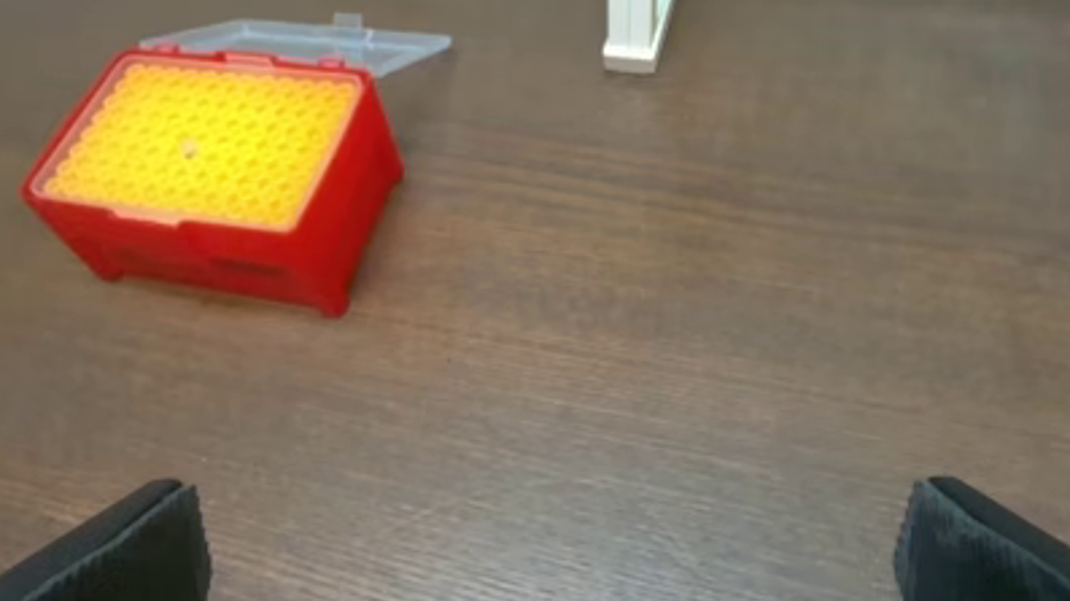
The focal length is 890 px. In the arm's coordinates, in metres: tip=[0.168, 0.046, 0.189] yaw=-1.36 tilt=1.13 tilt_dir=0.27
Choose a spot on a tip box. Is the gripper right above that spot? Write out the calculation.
Tip box: pixel (219, 173)
Spot straight below the gripper: below the image
Gap right in the image ≈ -0.152 m
Gap up in the image ≈ 0.179 m
Image right, in the arm's axes = (cos(yaw), sin(yaw)) = (cos(-1.36), sin(-1.36)) = (0.209, -0.978)
Image up, in the arm's axes = (-sin(yaw), cos(yaw)) = (0.978, 0.209)
Move = gap right × image right + gap up × image up = -0.152 × (0.209, -0.978) + 0.179 × (0.978, 0.209) = (0.143, 0.186) m
Target = tip + move = (0.168, 0.046) + (0.143, 0.186) = (0.311, 0.232) m
Distance to move = √(0.143² + 0.186²) = 0.235 m
Lined up (within 0.02 m)? 0.235 ≥ 0.02, so no
